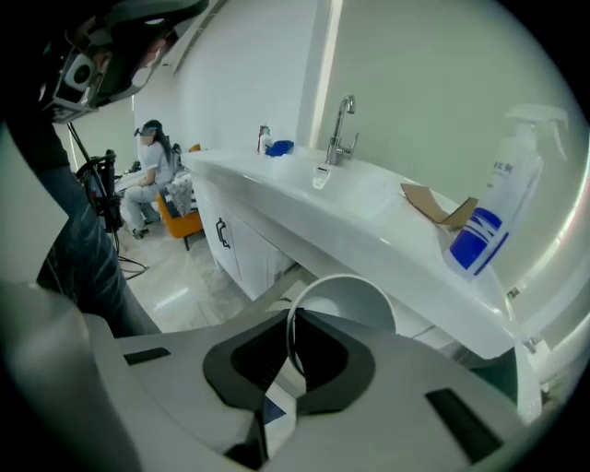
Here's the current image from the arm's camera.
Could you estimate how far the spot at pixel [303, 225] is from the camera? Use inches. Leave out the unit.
6.3
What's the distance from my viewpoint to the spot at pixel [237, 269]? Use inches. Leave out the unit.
23.2
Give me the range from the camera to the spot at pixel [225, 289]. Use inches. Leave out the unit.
32.2
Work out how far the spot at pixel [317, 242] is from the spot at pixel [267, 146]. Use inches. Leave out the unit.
28.2
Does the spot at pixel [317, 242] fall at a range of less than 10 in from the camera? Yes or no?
yes
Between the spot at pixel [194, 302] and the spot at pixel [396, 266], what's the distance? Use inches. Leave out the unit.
40.1
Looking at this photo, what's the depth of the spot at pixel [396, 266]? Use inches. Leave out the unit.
4.1
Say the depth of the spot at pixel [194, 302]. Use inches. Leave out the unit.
27.8
